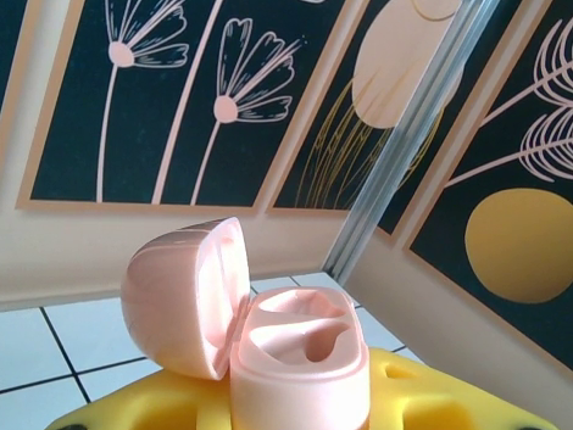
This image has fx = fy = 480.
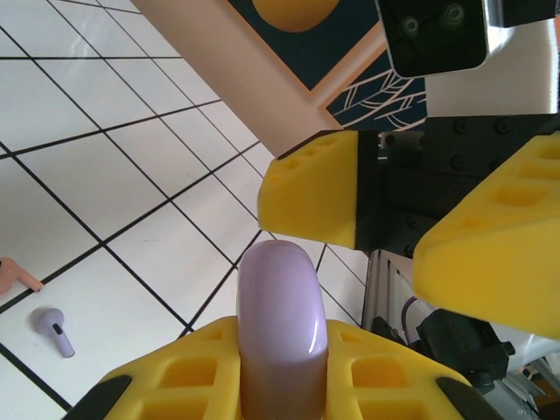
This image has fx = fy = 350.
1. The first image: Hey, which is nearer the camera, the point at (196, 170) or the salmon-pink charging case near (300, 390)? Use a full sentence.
The nearer to the camera, of the point at (196, 170) and the salmon-pink charging case near (300, 390), is the salmon-pink charging case near (300, 390).
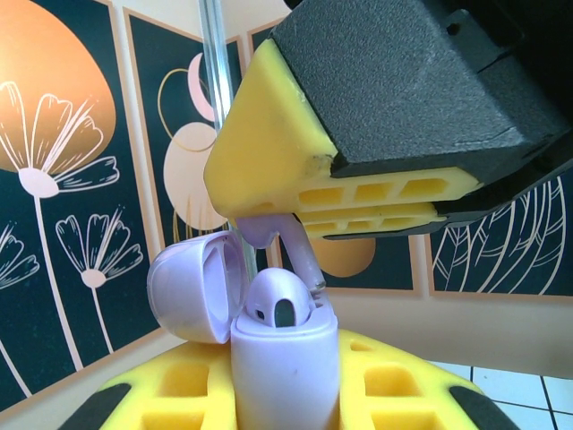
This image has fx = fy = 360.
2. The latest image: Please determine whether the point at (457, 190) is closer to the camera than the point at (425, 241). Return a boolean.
true
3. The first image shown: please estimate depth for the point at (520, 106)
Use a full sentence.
The estimated depth of the point at (520, 106) from the camera is 73.3 cm.
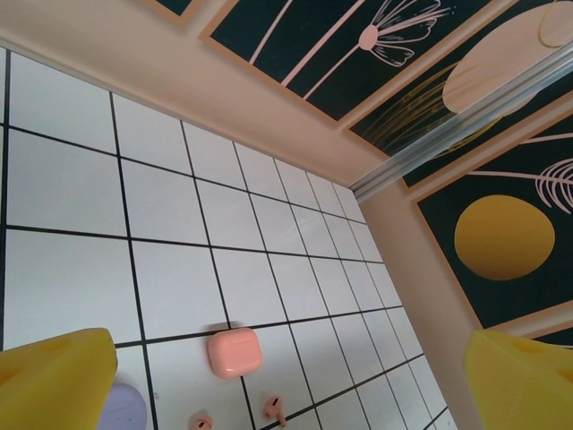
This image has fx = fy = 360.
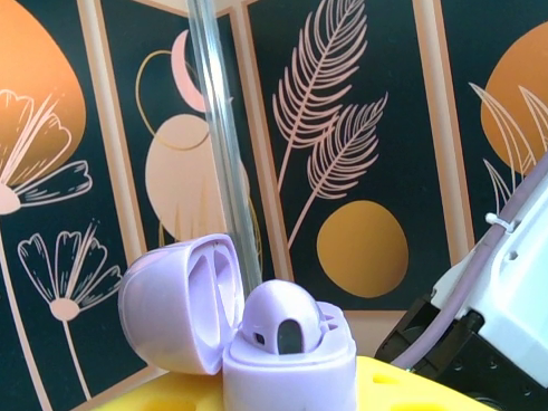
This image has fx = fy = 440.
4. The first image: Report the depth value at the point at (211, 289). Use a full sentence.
The distance between the lens and the point at (211, 289) is 7.5 cm.
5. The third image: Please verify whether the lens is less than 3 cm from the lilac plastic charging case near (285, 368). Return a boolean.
false
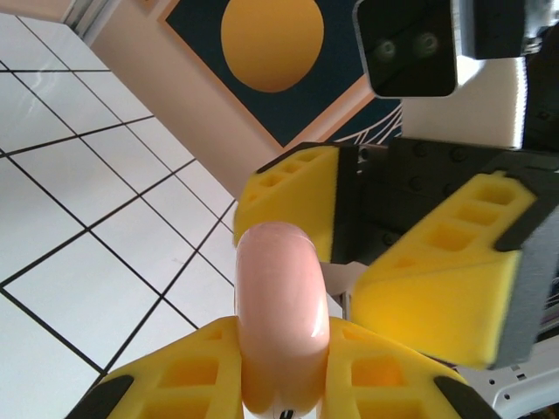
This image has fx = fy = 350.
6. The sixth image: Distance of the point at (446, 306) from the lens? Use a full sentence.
By my estimate, the point at (446, 306) is 8.4 cm from the camera.
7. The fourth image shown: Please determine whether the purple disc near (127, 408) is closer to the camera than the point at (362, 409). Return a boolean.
true
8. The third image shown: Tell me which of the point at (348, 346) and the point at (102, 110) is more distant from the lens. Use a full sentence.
Comparing how far the point at (348, 346) and the point at (102, 110) are from the camera, the farther is the point at (102, 110).
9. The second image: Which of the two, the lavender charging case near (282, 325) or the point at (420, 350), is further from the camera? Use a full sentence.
Of the pair the lavender charging case near (282, 325) and the point at (420, 350), the one farther out is the point at (420, 350).
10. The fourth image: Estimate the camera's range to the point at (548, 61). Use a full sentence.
The camera is separated from the point at (548, 61) by 69.1 cm.
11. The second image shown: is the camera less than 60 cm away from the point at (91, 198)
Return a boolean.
true
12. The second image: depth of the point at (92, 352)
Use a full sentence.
The point at (92, 352) appears at a camera distance of 23.1 cm.
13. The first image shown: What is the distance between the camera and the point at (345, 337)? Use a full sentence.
Relative to the camera, the point at (345, 337) sits at a depth of 7.3 cm.
